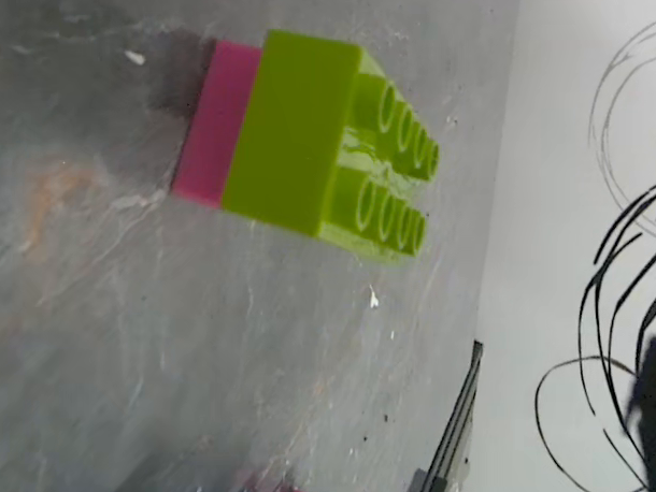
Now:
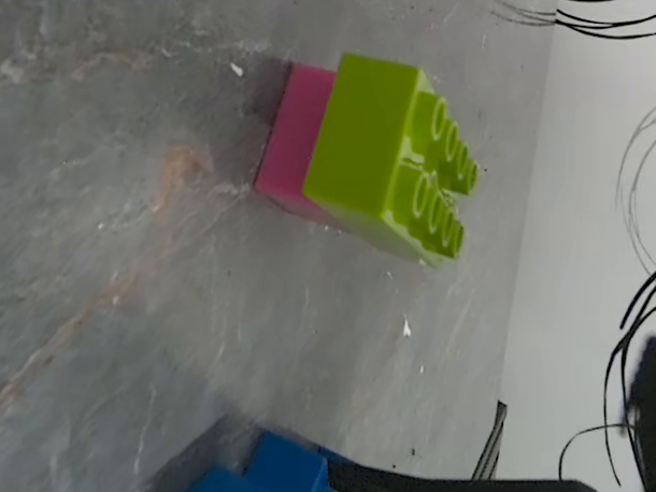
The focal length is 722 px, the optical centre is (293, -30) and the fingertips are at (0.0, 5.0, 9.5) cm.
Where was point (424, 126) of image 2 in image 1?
[368, 116]
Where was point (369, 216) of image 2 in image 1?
[304, 233]
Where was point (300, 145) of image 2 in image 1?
[218, 147]
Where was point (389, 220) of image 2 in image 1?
[328, 235]
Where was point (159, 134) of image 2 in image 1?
[21, 154]
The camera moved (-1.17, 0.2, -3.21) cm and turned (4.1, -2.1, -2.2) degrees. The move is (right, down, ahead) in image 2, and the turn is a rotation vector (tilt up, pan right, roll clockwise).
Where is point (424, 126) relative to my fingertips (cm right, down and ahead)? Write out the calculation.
In image 1: (368, 116)
Lens distortion: small
Without the rotation = (368, 116) rotated by (-4.1, 2.1, 2.2) degrees = (390, 175)
Shift in y = 175 − 126 = 49 px
Pixels from centre = 175 − (-30) = 205 px
Depth = (focal length × move down − pixels from centre × move ahead) ÷ shift = (722 × 0.2 − 205 × (-3.21)) ÷ 49 = (144.4 − (-658.05)) ÷ 49 = 802.45 ÷ 49 = 16.4 cm
Right of the camera ≈ 3.0 cm
Down from the camera ≈ 3.3 cm
Offset = (right, down, depth) − fingertips = (3.0, 3.3, 16.4) − (0.0, 5.0, 9.5) = (3.0, -1.7, 6.9) cm
Is that point where the fingertips would close? no
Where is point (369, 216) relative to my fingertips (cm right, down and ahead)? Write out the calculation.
In image 1: (304, 233)
Lens distortion: small
Without the rotation = (304, 233) rotated by (-4.1, 2.1, 2.2) degrees = (320, 294)
Shift in y = 294 − 216 = 78 px
Pixels from centre = 294 − (-30) = 324 px
Depth = (focal length × move down − pixels from centre × move ahead) ÷ shift = (722 × 0.2 − 324 × (-3.21)) ÷ 78 = (144.4 − (-1040.04)) ÷ 78 = 1184.44 ÷ 78 = 15.2 cm
Right of the camera ≈ 1.6 cm
Down from the camera ≈ 4.8 cm
Offset = (right, down, depth) − fingertips = (1.6, 4.8, 15.2) − (0.0, 5.0, 9.5) = (1.6, -0.2, 5.7) cm
Is that point where the fingertips would close? no
